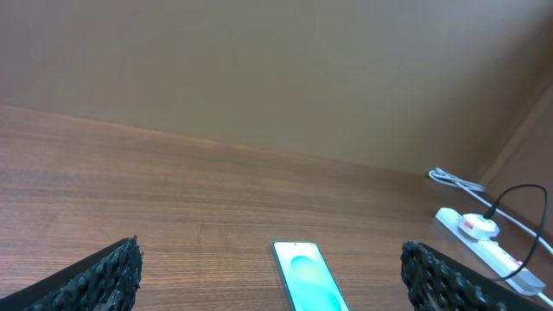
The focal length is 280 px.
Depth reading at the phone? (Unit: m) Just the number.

0.344

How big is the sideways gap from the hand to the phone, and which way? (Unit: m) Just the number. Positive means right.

0.041

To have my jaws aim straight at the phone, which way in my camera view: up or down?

down

